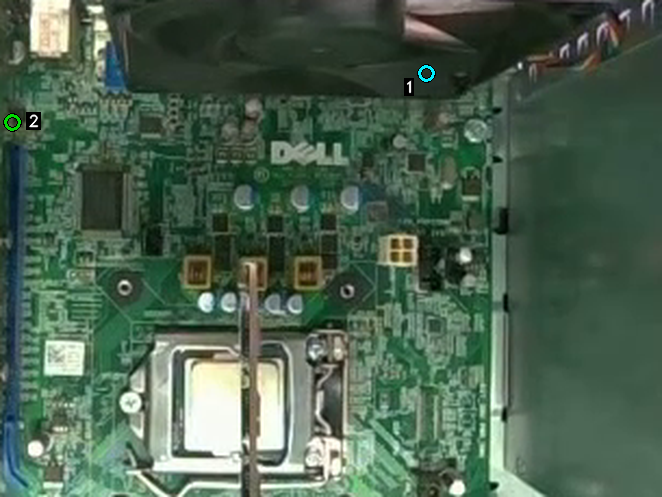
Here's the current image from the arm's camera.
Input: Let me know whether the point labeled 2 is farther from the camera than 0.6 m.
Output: nope
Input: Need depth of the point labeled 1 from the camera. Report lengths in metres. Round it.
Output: 0.23
